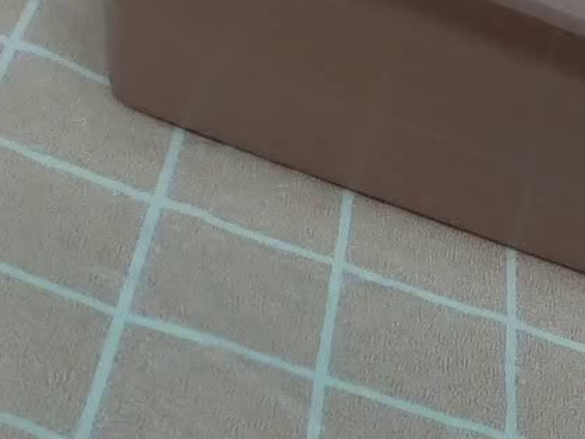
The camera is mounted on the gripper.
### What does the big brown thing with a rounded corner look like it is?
a box or bin

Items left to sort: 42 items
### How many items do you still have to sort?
42 items

### Based on this photo, what's the distance between the surface at [166, 212] and the surface at [361, 424]? Answer in inches.
3 inches

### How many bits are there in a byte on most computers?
eight bits

### Tell me how far into the scene the surface at [425, 337] sits, measured from the camera. Answer in inches.
12 inches

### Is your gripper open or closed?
I can't tell, because my gripper isn't visible in this photo.

### How far is the box at pixel [438, 81] from me, looking through this camera? Answer in inches.
11 inches

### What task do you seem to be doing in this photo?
I can't tell what task is going on, as nothing is being handled in view.

### What depth would a depth sensor at the camera report for the surface at [166, 212]? Answer in inches.
12 inches

